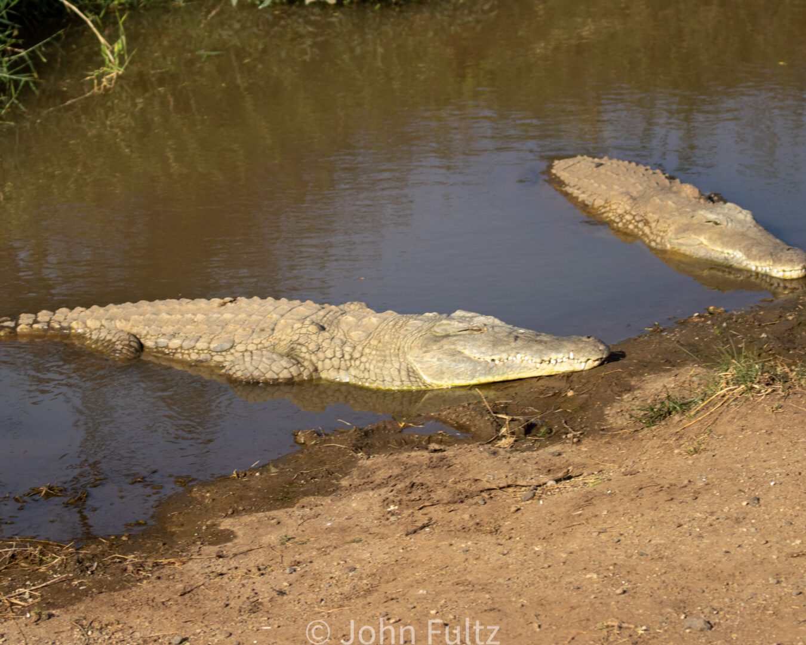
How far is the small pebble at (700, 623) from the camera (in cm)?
337.1
